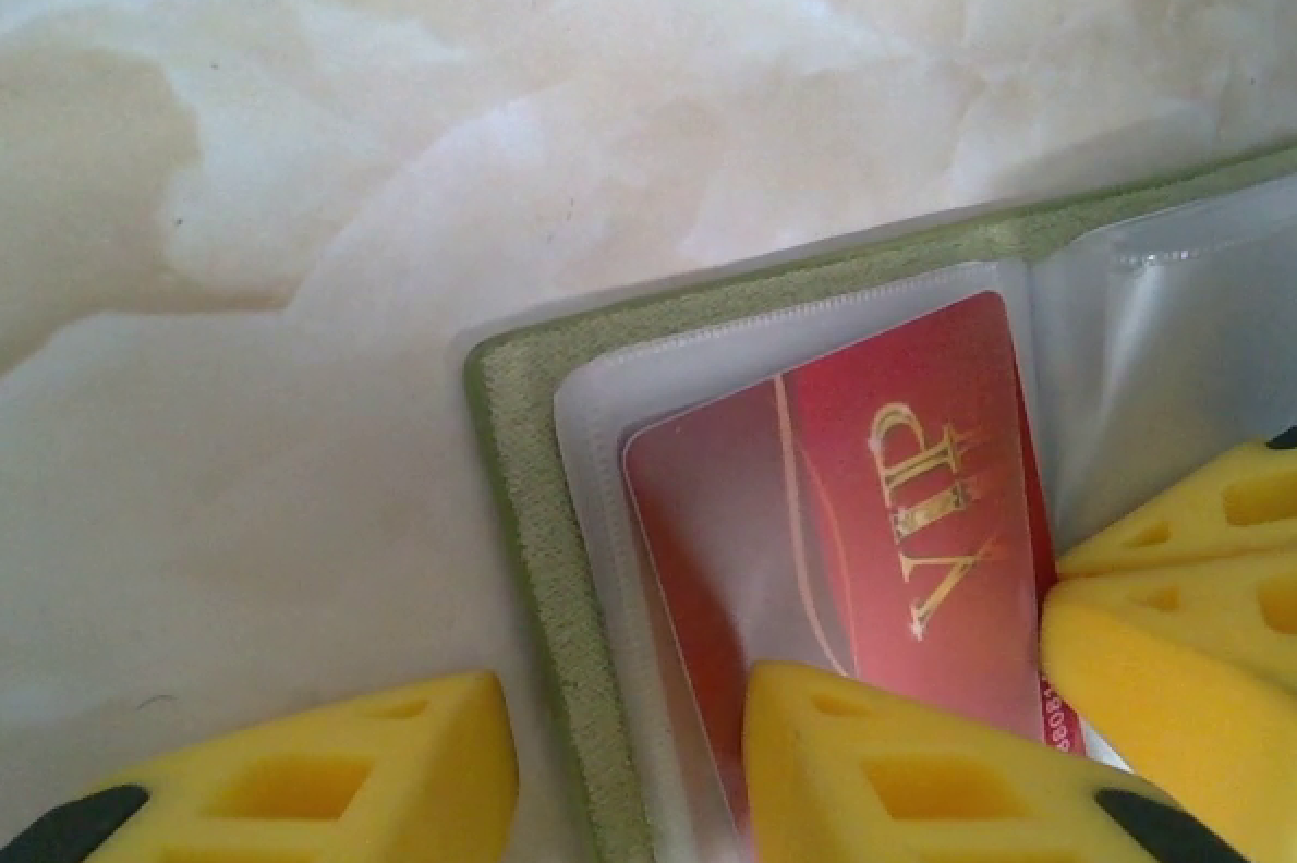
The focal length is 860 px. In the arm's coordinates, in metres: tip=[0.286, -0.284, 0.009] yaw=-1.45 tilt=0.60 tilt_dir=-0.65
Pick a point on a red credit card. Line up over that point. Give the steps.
Red credit card: at (844, 513)
Going straight down, the gripper lands at: (616, 701)
Error right in the picture ~ 0.027 m
Error up in the picture ~ 0.020 m
Picture right, in the arm's axes = (cos(yaw), sin(yaw)) = (cos(-1.45), sin(-1.45)) = (0.121, -0.993)
Picture up, in the arm's axes = (-sin(yaw), cos(yaw)) = (0.993, 0.121)
Move = error right * picture right + error up * picture up = 0.027 * (0.121, -0.993) + 0.020 * (0.993, 0.121) = (0.023, -0.024) m
Target = tip + move = (0.286, -0.284) + (0.023, -0.024) = (0.309, -0.308) m
Length of the move = sqrt(0.023**2 + (-0.024)**2) = 0.033 m
Lined up to begin with (within 0.02 m)? 0.033 >= 0.02, so no
